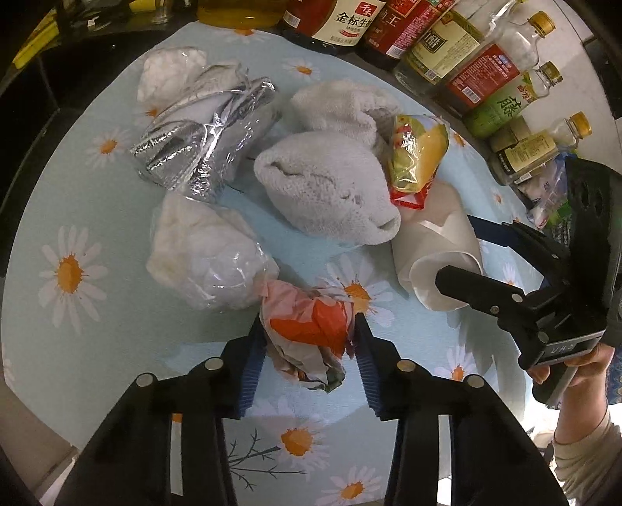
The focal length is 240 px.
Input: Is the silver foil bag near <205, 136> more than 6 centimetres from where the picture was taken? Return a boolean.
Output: true
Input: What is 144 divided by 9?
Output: 144 divided by 9 is 16.
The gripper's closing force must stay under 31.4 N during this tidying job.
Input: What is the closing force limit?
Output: 31.4 N
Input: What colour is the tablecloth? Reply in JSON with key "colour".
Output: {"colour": "light blue"}
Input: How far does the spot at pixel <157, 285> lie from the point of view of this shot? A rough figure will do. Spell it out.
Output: eleven centimetres
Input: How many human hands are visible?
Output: One human hand is visible.
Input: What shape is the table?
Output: The table looks round.
